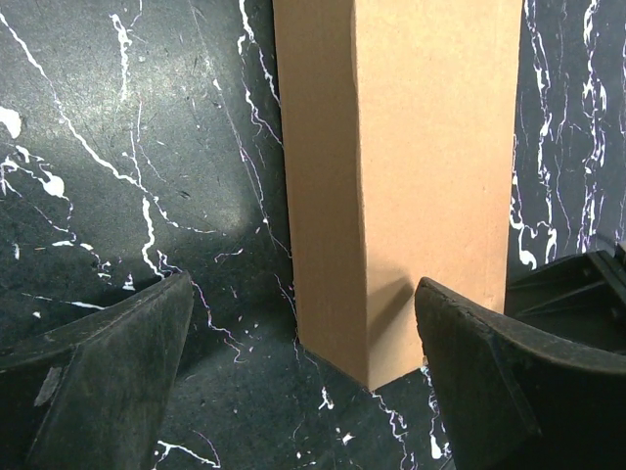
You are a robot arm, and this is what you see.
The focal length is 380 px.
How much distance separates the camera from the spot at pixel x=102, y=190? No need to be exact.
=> The depth is 132 mm.
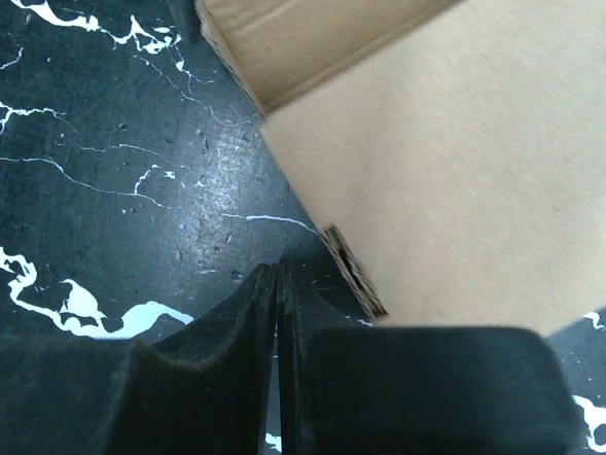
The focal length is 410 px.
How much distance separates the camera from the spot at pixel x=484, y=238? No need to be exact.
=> The depth is 109 mm.
